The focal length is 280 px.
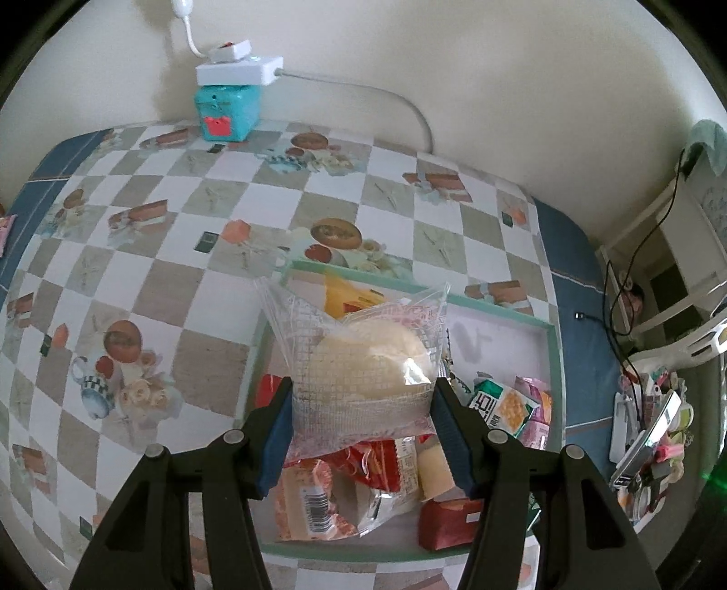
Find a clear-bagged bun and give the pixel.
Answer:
(364,358)

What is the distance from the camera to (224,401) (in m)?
0.195

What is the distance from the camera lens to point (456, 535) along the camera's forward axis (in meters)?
0.161

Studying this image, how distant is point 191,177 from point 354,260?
9.36 inches

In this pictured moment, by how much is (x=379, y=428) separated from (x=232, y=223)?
249 millimetres

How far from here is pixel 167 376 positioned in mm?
189

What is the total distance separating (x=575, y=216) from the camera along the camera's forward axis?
1.386ft

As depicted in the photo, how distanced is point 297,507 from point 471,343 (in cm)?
21.1

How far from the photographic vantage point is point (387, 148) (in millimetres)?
354

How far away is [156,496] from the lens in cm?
4.5

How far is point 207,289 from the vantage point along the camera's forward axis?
0.742 feet

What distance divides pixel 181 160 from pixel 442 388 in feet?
1.327

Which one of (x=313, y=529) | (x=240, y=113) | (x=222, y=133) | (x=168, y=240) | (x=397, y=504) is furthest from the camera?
(x=222, y=133)

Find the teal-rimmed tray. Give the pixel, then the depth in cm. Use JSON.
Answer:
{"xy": [551, 363], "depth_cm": 25.5}

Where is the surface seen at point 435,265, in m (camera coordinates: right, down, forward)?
(0.078, -0.050, 0.289)

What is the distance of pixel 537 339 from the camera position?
0.278 metres

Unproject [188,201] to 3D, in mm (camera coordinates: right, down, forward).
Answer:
(-199, -128, 258)

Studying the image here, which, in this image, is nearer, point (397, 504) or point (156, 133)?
point (397, 504)

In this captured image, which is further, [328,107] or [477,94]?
[328,107]
